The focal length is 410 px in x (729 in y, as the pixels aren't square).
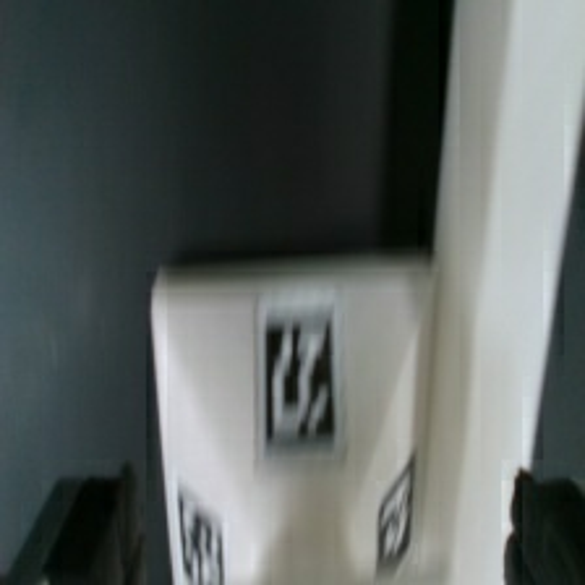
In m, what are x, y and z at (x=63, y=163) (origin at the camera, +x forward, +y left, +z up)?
(0.120, 0.067, 0.020)

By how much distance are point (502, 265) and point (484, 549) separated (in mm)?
48

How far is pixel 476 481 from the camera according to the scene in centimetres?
11.4

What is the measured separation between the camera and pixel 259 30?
0.12 metres

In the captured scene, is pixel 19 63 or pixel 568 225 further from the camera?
pixel 568 225

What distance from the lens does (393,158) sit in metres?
0.13

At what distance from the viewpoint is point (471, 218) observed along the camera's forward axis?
0.11 meters

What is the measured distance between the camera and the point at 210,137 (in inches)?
4.79

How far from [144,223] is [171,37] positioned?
0.03 meters

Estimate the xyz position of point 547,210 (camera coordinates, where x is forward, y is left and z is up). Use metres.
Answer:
(0.100, -0.060, 0.011)

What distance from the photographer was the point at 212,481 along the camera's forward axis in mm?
120

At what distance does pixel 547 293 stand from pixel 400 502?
0.175ft

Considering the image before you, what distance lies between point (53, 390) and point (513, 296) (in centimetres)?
13.7

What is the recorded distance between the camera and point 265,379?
0.12 metres

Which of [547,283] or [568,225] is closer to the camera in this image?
[547,283]

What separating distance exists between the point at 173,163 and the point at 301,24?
1.72 inches

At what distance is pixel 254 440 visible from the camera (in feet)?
0.39

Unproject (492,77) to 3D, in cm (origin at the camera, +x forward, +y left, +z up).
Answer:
(9.7, -4.6, 2.8)

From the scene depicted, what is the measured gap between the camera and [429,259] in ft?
0.42

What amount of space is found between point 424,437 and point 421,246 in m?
0.03

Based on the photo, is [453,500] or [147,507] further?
[147,507]
